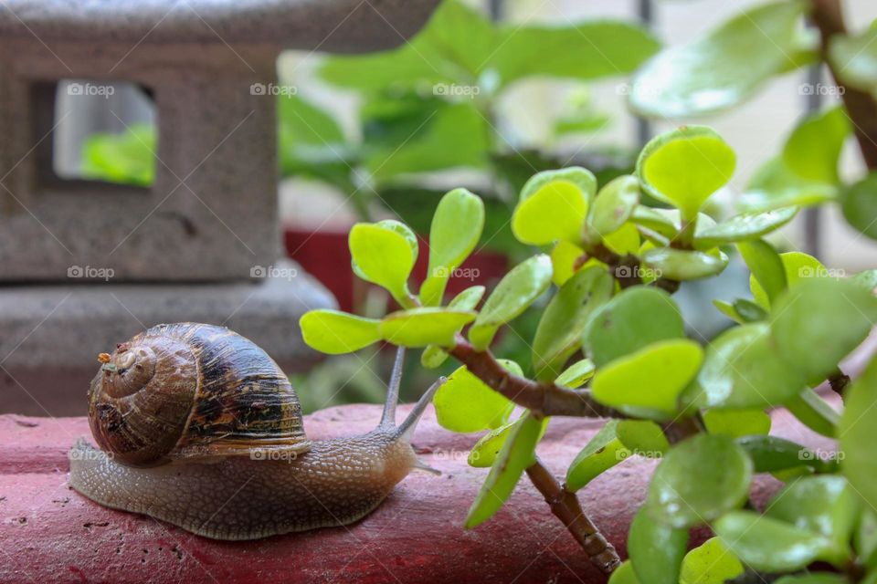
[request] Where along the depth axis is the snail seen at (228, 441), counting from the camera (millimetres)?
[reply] The snail seen at (228, 441) is at a depth of 182 millimetres.
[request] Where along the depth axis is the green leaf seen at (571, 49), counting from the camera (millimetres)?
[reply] The green leaf seen at (571, 49) is at a depth of 370 millimetres.
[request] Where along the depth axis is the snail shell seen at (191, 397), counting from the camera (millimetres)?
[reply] The snail shell seen at (191, 397) is at a depth of 181 millimetres.
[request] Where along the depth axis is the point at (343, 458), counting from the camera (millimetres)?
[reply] The point at (343, 458) is at a depth of 189 millimetres.
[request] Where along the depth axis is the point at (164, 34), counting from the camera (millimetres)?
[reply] The point at (164, 34) is at a depth of 249 millimetres.
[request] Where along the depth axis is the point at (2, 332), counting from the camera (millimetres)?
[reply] The point at (2, 332) is at a depth of 257 millimetres.
